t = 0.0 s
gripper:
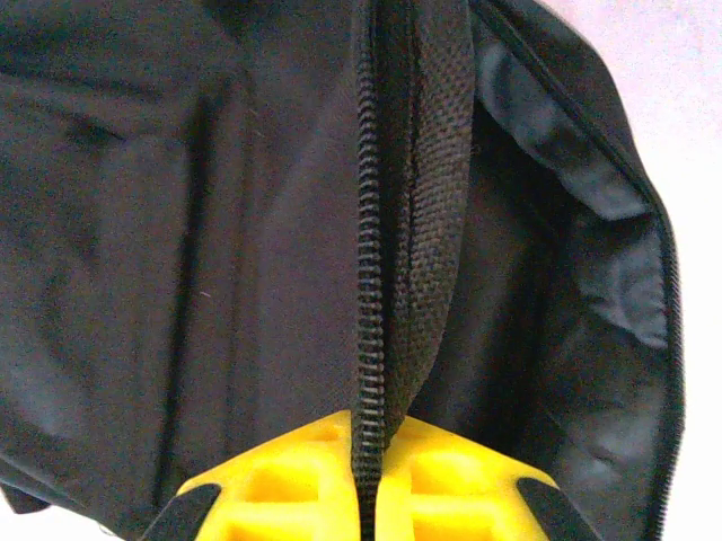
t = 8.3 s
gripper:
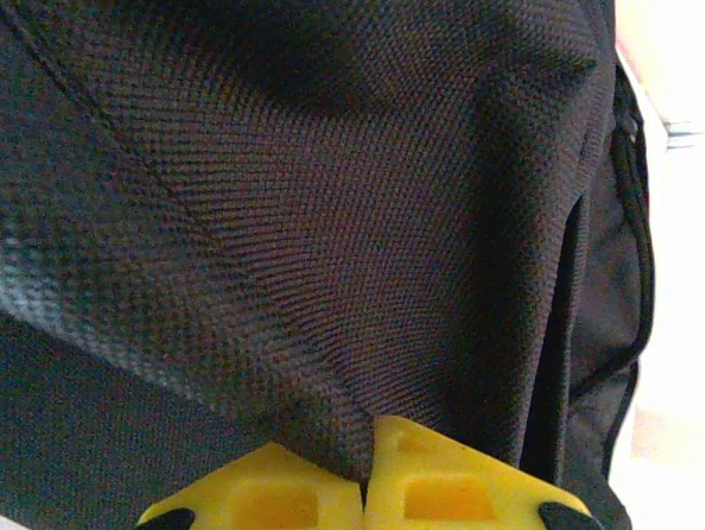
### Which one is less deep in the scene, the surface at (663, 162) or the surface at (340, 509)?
The surface at (340, 509).

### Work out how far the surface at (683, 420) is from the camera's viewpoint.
0.692m.

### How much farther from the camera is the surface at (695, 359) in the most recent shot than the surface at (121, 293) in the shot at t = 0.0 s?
0.461m.

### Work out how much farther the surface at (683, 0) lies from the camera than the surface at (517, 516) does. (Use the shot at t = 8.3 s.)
0.441m.

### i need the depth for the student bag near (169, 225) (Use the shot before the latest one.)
0.229m.

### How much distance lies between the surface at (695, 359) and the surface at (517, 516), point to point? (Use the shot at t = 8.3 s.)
0.766m.

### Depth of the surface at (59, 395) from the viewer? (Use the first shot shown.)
0.242m.

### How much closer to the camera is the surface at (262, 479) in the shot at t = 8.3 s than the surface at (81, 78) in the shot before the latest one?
0.160m.

